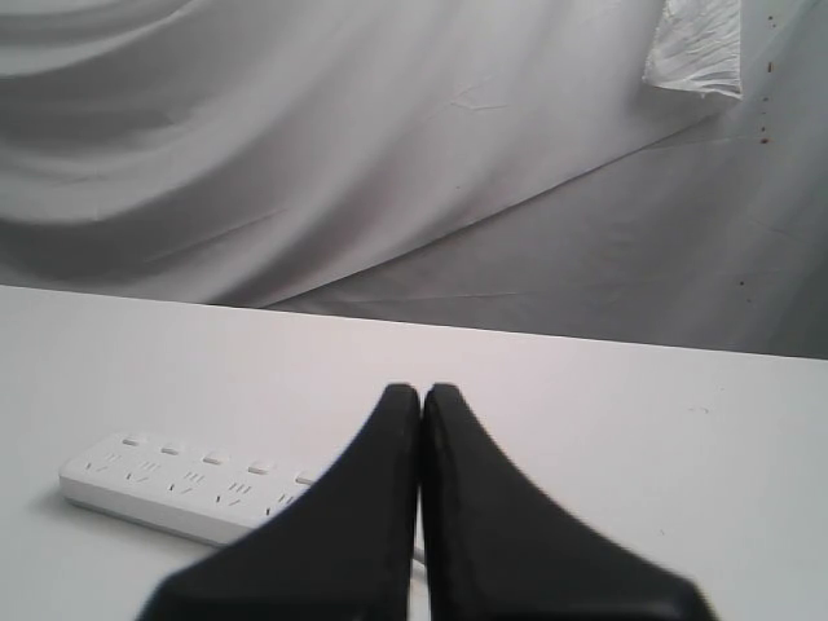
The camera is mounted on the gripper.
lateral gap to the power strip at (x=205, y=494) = Left by 14.4 centimeters
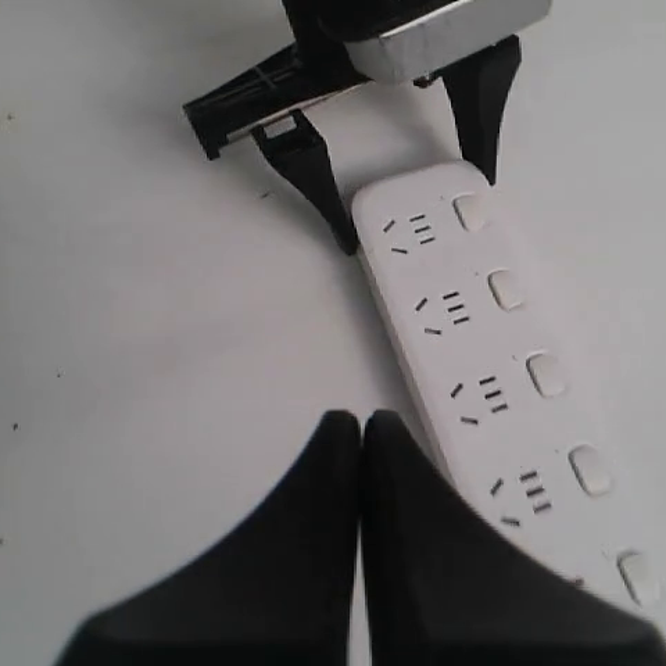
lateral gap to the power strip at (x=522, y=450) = Right by 7.3 centimeters
